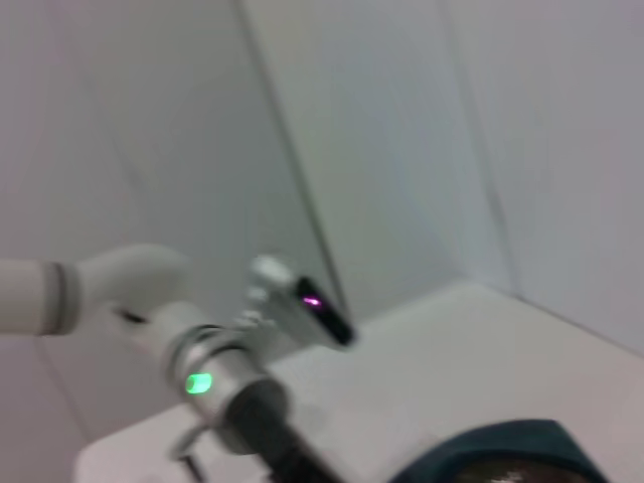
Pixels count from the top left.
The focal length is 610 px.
depth to the spot at pixel <492, 181>: 709 mm
d(the spot at pixel <197, 103>, the spot at pixel <31, 309>): 1043 mm
the spot at pixel <305, 84> behind the spot at pixel <31, 309> (depth): 637 mm
the spot at pixel <197, 103> depth estimate: 1423 mm
direct distance the spot at pixel <324, 384>–the spot at pixel <299, 121>: 635 mm
the spot at pixel <305, 84> to the spot at pixel <492, 181> dist: 496 mm
closest between the spot at pixel <324, 384> and the spot at pixel <299, 121>: The spot at pixel <324, 384>
the spot at pixel <614, 174> z distance from camera: 535 mm
